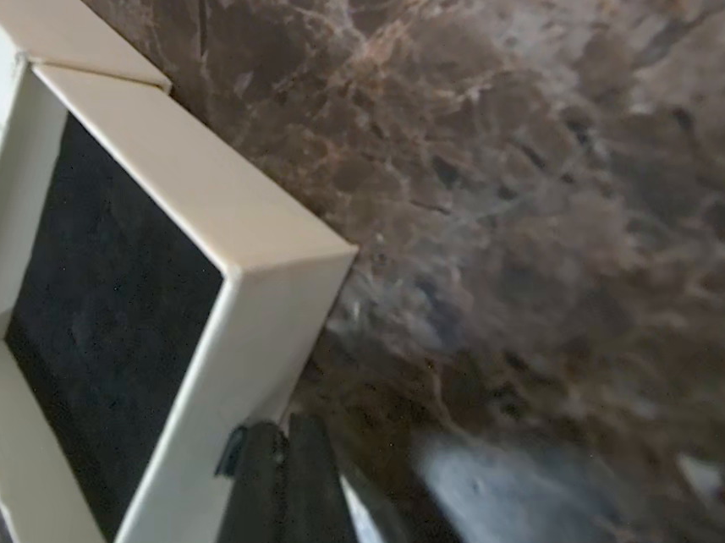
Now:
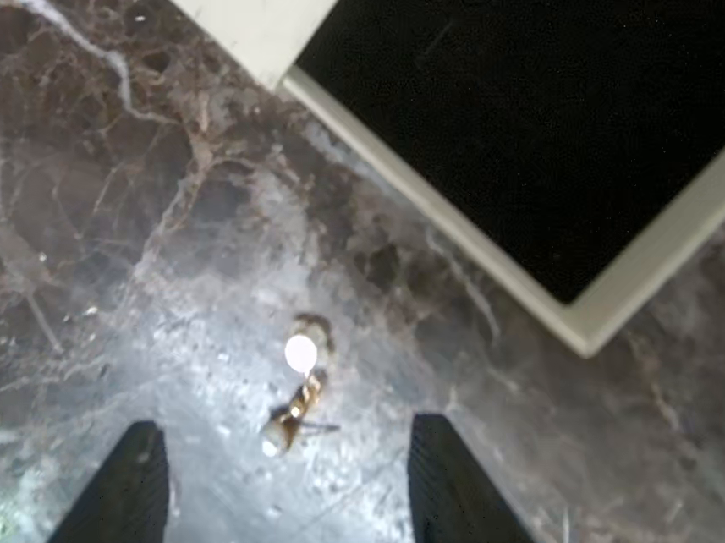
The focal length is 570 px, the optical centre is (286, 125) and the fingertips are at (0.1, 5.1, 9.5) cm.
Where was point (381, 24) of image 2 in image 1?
[33, 309]
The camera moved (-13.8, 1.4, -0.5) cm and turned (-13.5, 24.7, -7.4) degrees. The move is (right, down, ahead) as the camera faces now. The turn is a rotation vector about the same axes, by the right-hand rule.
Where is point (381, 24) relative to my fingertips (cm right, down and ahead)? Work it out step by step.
Match in image 1: (33, 309)
Lens distortion: small
With the camera's turn undone = (33, 309) rotated by (13.5, -24.7, 7.4) degrees = (-358, 144)
Disparity in x = -358 - 381 = -739 px
Pixels from centre = -358 - 286 = -644 px
Depth = (focal length * move right - pixels from centre * move ahead) / disparity = (570 * (-13.8) - (-644) * (-0.5)) / (-739) = (-7866 - 322) / (-739) = -8188 / (-739) = 11.1 cm
Right of the camera: about 1.8 cm
Down from the camera: about -1.8 cm
From the fingertips = (right, down, depth) - fingertips = (1.8, -1.8, 11.1) - (0.1, 5.1, 9.5) = (1.7, -6.9, 1.6) cm
Between the fingers? no
